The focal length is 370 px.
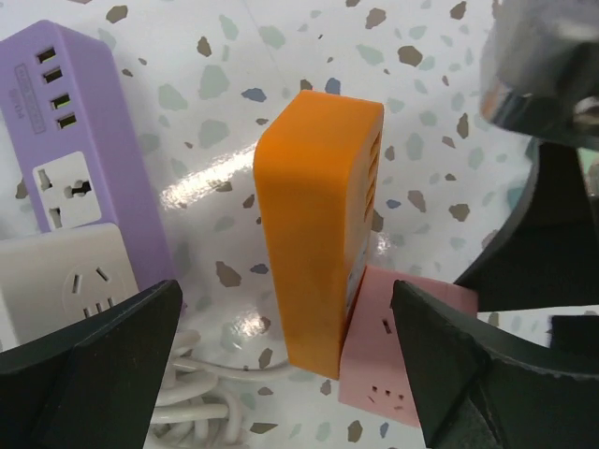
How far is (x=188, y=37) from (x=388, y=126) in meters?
0.150

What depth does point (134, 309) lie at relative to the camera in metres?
0.108

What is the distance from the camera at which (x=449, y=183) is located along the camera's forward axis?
0.289 metres

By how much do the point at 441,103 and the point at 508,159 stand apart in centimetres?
7.9

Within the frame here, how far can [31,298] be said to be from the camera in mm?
124

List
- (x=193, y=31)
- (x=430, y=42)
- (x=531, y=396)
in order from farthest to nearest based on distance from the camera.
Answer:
(x=430, y=42)
(x=193, y=31)
(x=531, y=396)

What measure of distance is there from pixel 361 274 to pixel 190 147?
134 millimetres

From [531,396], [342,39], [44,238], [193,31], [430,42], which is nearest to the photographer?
[531,396]

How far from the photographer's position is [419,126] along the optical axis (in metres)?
0.280

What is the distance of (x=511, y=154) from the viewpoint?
0.307m

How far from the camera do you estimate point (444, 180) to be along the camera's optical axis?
0.942 feet

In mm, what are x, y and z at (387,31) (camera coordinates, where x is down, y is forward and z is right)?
(-147, 271, 61)

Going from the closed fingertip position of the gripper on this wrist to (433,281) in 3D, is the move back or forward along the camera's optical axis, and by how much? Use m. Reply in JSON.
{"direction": "forward", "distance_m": 0.043}

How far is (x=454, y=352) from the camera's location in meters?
0.091

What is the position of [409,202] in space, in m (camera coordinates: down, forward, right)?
(-0.019, 0.278, 0.079)

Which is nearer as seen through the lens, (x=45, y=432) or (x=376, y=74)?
(x=45, y=432)

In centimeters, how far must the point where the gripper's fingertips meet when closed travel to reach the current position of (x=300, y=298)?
0.9

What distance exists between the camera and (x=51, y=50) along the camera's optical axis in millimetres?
175

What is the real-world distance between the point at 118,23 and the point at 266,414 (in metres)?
0.266

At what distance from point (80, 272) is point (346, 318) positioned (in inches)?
4.52

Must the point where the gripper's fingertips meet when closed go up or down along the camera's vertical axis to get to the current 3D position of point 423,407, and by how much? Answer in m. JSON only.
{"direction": "down", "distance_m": 0.032}

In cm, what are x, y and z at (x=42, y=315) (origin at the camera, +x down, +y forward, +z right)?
(3.1, 12.6, -9.2)

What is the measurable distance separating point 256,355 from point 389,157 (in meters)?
0.171

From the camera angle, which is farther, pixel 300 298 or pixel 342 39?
pixel 342 39

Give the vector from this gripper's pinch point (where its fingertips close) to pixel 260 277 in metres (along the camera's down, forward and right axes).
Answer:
(0.009, 0.097, -0.022)

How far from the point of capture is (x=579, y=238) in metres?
0.147

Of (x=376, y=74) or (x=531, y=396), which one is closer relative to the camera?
(x=531, y=396)
